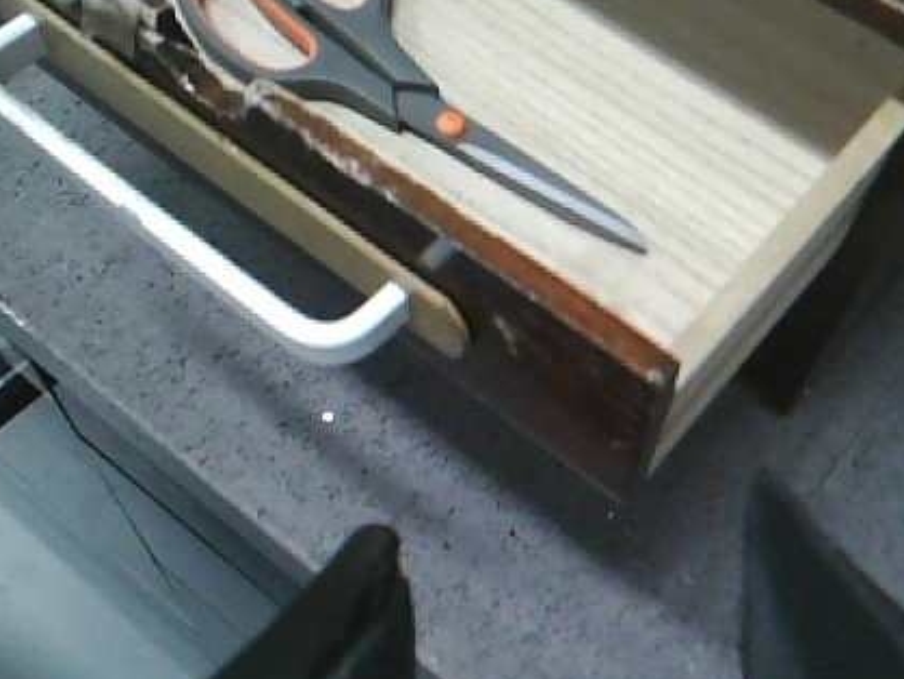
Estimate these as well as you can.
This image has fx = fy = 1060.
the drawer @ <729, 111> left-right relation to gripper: Right
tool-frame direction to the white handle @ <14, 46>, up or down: Up
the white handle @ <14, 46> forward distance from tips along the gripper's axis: 0.236 metres
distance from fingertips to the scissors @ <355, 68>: 0.279 metres
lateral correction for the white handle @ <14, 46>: Left
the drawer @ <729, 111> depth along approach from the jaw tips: 0.281 metres
